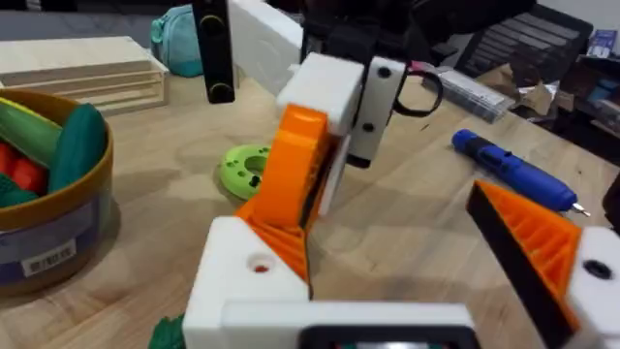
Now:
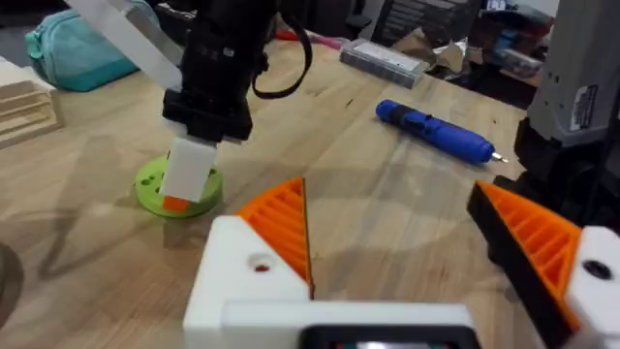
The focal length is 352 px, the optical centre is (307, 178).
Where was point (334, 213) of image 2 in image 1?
[396, 230]
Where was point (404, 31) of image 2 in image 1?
[490, 65]
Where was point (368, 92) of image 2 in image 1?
[446, 119]
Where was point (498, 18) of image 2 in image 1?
[598, 66]
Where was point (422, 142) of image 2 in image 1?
[497, 179]
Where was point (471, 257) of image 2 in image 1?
hidden
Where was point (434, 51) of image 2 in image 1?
[519, 90]
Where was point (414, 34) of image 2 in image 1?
[500, 70]
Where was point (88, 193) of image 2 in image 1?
[180, 165]
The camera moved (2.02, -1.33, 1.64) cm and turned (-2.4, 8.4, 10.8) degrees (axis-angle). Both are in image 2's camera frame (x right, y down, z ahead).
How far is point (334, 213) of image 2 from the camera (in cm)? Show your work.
Same point in image 1: (396, 230)
Lens distortion: small
Corrected for the turn = (396, 230) rotated by (2.4, -8.4, -10.8) degrees = (349, 202)
Shift in x = 349 − 334 = 15 px
Pixels from centre = 349 − 307 = 42 px
Depth = (focal length × move right − pixels from centre × move ahead) / shift = (352 × 2.02 − 42 × 1.64) / 15 = (711.04 − 68.88) / 15 = 642.16 / 15 = 42.8 cm
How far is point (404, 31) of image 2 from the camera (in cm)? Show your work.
Same point in image 1: (490, 65)
Lens distortion: small
Corrected for the turn = (490, 65) rotated by (2.4, -8.4, -10.8) degrees = (407, 29)
Shift in x = 407 − 404 = 3 px, too small to triangulate
Estimated depth ≈ 167.6 cm
